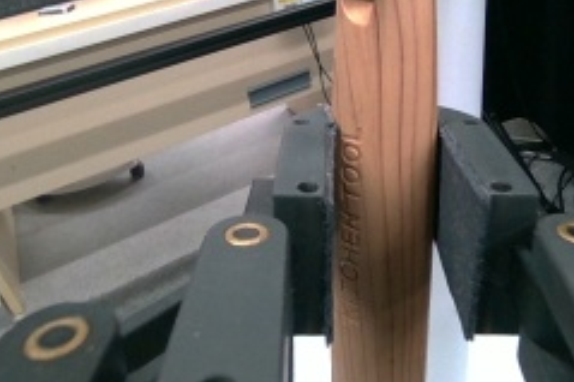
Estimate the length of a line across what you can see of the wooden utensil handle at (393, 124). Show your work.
Real size ≈ 1.7 cm
Edge pixels: (337, 124), (435, 124)
Apparent size = 435 - 337 = 98 px
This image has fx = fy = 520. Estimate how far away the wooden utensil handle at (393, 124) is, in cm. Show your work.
Depth = focal length × real size / apparent size = 520 × 1.7 / 98 = 9.0 cm
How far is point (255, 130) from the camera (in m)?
2.089
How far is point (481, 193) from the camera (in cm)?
7.5
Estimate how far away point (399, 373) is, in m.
0.101
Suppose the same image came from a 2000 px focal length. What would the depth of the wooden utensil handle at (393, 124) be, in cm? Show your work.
Depth = focal length × real size / apparent size = 2000 × 1.7 / 98 = 34.7 cm
